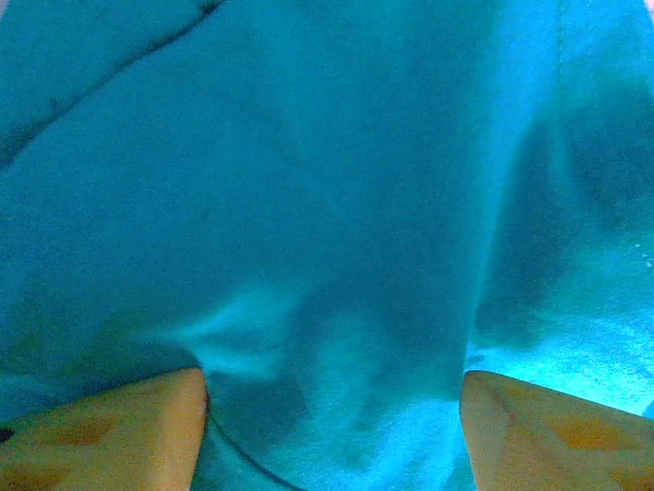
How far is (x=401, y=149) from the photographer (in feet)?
0.280

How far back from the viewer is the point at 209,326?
0.269 feet

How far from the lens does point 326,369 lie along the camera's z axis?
9.2cm

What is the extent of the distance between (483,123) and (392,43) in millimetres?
26

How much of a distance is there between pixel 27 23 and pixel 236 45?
3.4 cm

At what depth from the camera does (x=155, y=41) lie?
0.071 metres

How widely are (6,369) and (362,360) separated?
0.072 meters

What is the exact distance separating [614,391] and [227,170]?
11.6 cm

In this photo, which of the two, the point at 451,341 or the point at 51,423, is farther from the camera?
the point at 451,341

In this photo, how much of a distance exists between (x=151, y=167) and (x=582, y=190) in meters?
0.097

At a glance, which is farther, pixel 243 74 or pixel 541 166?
pixel 541 166

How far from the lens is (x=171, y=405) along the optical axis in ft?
0.245

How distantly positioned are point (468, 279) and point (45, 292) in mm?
89

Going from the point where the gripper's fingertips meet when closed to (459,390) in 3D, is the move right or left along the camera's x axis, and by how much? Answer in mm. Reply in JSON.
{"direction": "right", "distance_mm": 31}

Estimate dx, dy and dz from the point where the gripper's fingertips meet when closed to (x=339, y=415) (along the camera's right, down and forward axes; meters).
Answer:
(0.002, 0.008, 0.005)

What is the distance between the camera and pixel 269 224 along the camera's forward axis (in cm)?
8.1

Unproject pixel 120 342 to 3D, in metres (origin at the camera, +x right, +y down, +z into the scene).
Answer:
(-0.041, 0.019, 0.078)

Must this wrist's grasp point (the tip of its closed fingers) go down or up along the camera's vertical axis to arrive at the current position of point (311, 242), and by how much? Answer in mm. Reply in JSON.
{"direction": "up", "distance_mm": 35}

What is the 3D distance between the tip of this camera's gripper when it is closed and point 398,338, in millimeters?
20

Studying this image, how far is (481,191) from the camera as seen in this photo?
9.0 cm

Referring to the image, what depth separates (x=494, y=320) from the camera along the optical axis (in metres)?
0.102

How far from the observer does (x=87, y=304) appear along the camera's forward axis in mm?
76

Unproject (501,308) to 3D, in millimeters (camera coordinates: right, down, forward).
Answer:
(45, 16, 102)

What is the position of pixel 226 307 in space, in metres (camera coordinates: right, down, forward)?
(-0.021, 0.013, 0.082)
